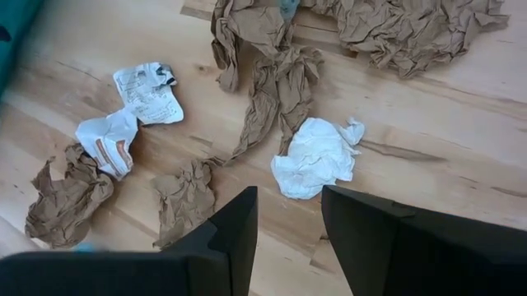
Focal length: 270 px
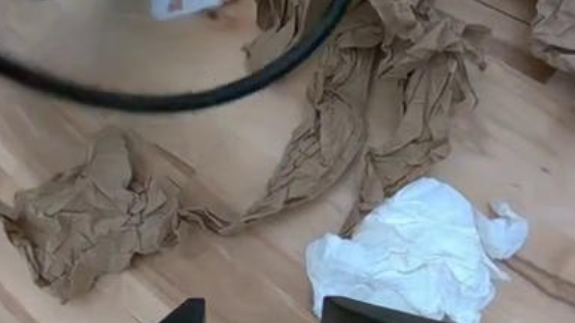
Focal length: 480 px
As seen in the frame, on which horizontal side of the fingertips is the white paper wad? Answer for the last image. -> Right
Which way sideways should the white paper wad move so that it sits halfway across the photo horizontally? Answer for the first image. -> Right
